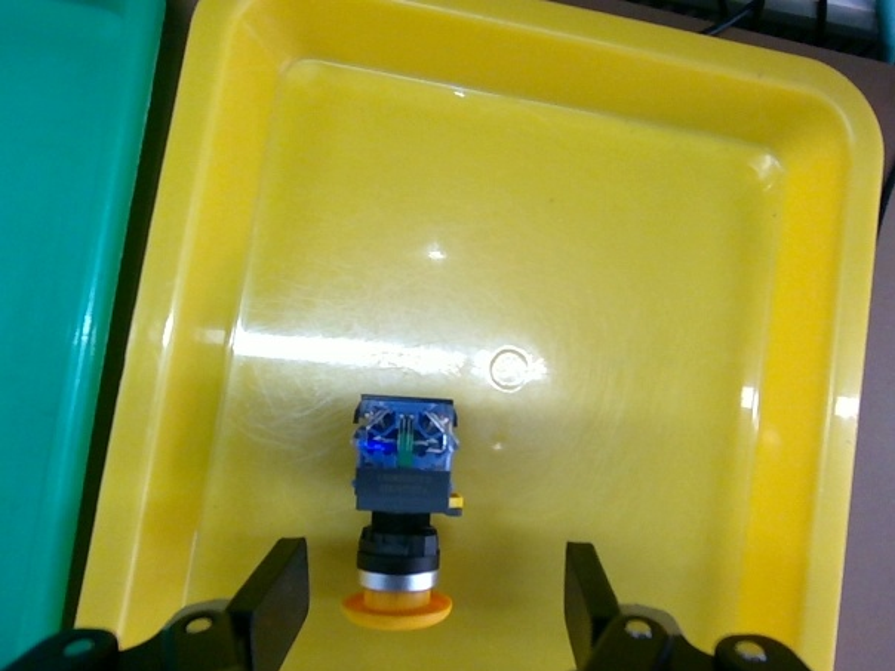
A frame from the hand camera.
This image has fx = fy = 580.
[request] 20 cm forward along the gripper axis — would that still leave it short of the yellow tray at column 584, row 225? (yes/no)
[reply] No.
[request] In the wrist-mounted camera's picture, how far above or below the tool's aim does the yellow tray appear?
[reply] Up: 10.5 cm.
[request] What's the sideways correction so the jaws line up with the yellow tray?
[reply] Right: 5.6 cm.
